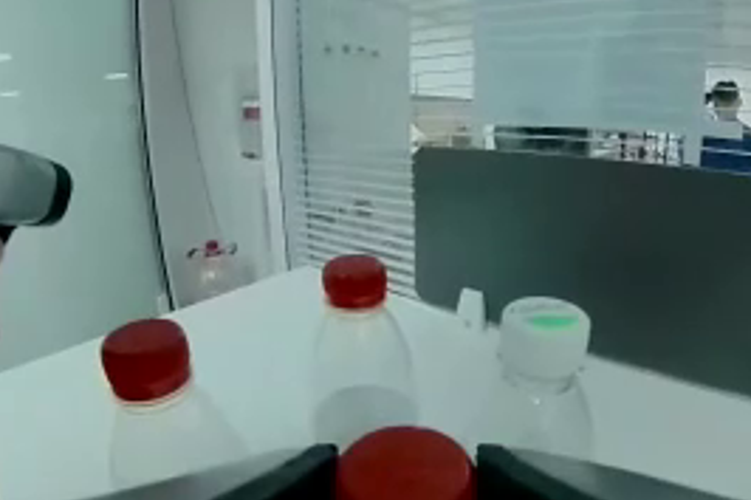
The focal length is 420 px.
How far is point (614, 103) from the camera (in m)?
0.490
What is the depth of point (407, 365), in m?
0.222
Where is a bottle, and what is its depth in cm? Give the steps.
Position in the image: (362, 388)
Edges: (315, 354), (408, 345)
Span in the image = √((408 - 315)² + (354 - 345)²) = 93 px
Real span ≈ 4.8 cm
Distance from the camera = focal length · real span / span in the image = 420 · 4.8 / 93 = 21.7 cm
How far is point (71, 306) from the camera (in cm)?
129.5
